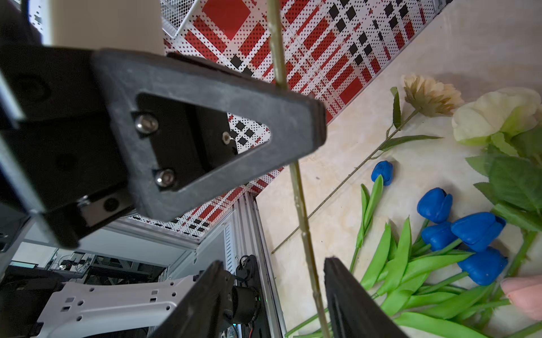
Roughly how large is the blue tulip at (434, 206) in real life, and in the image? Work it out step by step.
Actual size ≈ 4.3 cm
Opposite edges: (428, 218), (443, 190)
Size in the image = √((443 - 428)² + (218 - 190)²) = 32 px
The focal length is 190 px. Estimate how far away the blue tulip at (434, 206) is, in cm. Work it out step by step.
Distance = focal length × actual size / size in the image = 190 × 4.3 / 32 = 25.5 cm
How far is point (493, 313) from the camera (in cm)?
20.6
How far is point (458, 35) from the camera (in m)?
0.380
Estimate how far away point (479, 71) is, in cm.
32.5
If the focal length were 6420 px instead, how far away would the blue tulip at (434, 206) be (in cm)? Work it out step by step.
Distance = focal length × actual size / size in the image = 6420 × 4.3 / 32 = 862.7 cm
